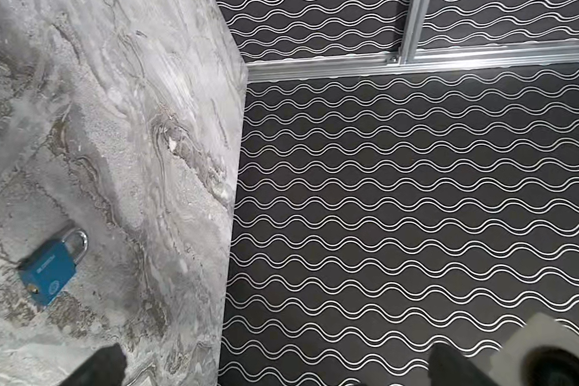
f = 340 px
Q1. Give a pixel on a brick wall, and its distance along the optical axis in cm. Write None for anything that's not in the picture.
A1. None

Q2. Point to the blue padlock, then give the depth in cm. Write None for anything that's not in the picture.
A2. x=52, y=262, 27.6 centimetres

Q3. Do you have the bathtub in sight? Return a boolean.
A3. false

